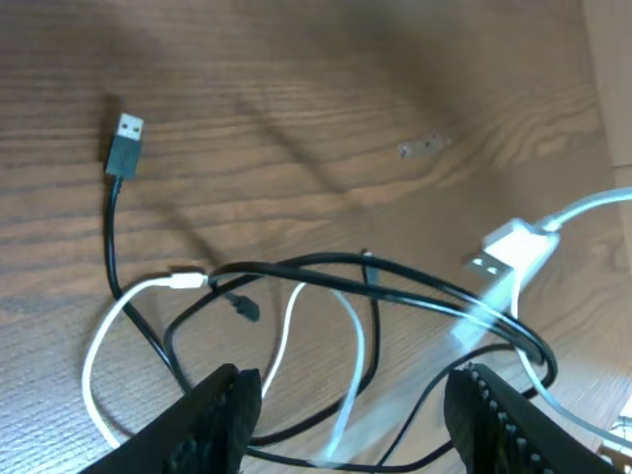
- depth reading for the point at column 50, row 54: 240 millimetres
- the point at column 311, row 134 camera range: 336 millimetres
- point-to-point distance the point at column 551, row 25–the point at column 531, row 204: 292 millimetres
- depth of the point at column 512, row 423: 67 millimetres
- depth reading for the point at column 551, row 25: 605 millimetres
